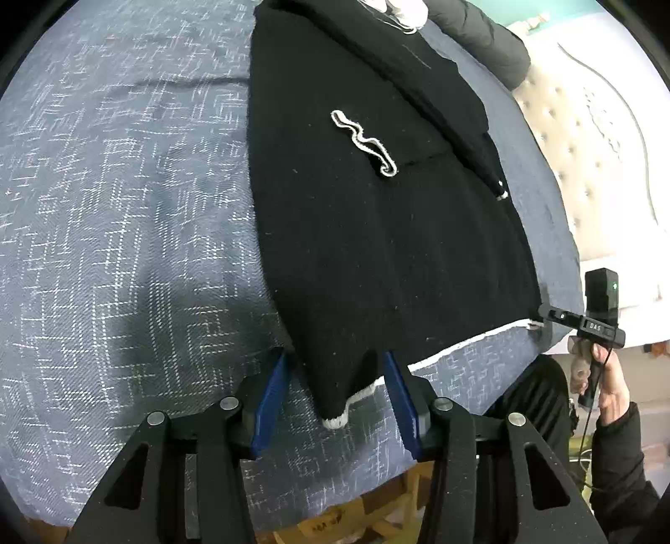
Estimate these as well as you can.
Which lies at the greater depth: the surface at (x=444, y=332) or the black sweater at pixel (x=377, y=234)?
My answer is the surface at (x=444, y=332).
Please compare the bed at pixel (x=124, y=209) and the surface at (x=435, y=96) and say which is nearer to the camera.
The bed at pixel (x=124, y=209) is closer to the camera.
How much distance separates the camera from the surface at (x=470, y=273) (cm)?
The depth is 22.8cm.
